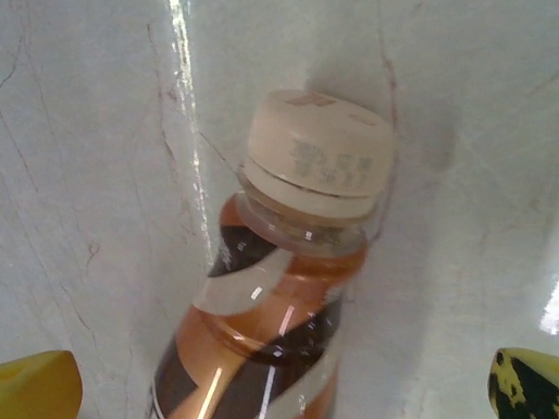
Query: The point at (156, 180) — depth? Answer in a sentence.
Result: It's about 13.8 cm away.
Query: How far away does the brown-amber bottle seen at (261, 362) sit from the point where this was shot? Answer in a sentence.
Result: I'd say 10.0 cm.
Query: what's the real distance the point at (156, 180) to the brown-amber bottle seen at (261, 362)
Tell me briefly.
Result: Estimated: 7.0 cm.
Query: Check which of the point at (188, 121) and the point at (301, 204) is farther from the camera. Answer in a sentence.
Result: The point at (188, 121) is deeper.
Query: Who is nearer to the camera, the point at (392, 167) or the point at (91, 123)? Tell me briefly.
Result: Should be the point at (392, 167).
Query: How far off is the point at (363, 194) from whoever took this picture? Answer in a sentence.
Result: I'd say 9.4 cm.
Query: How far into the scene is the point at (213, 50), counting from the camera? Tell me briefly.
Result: Around 11.0 cm.
